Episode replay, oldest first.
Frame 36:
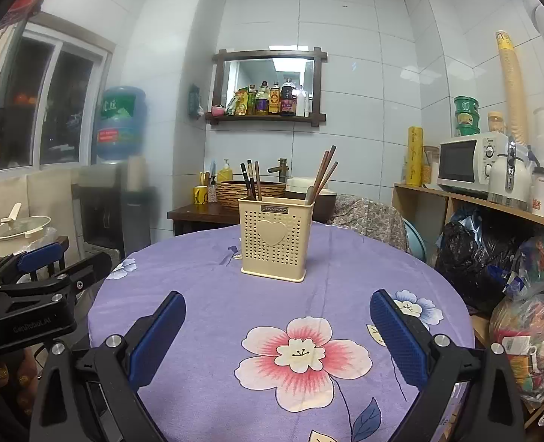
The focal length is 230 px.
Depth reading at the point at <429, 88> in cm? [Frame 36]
104.9 cm
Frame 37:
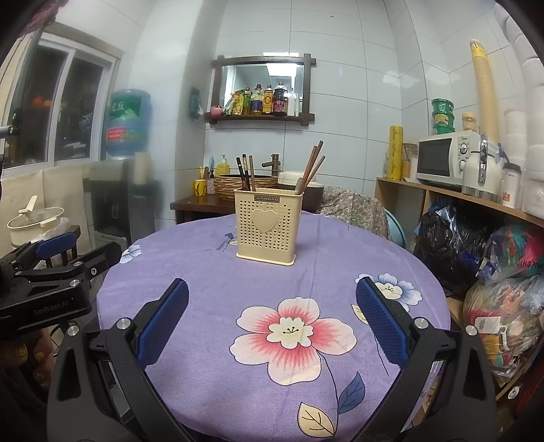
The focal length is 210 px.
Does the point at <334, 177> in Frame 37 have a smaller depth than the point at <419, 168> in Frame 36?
nope
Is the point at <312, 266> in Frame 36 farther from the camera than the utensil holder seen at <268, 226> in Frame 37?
yep
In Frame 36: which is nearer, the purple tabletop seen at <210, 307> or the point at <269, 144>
the purple tabletop seen at <210, 307>
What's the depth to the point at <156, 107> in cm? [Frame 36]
103.7 cm
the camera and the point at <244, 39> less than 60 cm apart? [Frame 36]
nope
